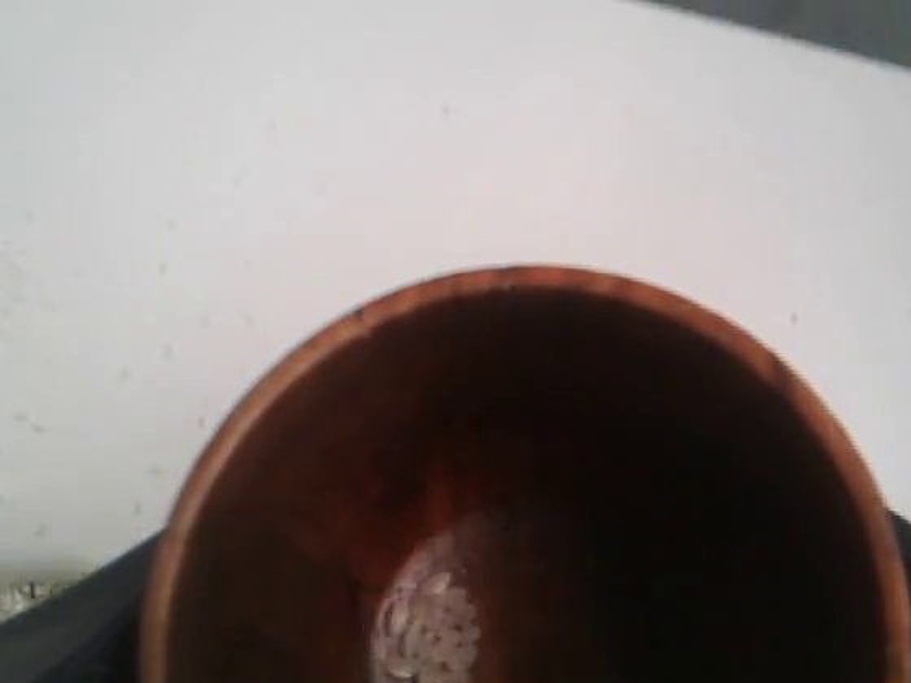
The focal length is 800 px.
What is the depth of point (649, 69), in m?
0.381
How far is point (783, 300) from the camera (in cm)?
33.7
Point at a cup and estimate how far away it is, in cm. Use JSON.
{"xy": [521, 535], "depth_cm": 13.9}
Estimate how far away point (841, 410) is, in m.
0.319
